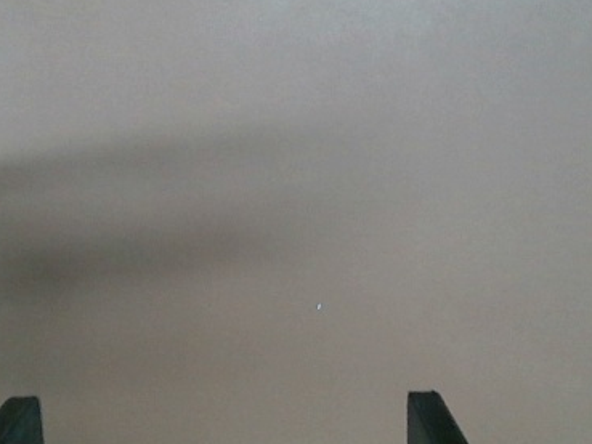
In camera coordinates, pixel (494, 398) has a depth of 0.681 m.
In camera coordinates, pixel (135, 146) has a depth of 0.600 m.
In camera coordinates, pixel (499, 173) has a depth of 0.611 m.
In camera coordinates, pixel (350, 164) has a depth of 0.607 m.
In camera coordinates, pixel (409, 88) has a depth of 0.586 m.
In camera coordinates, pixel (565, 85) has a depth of 0.587 m.
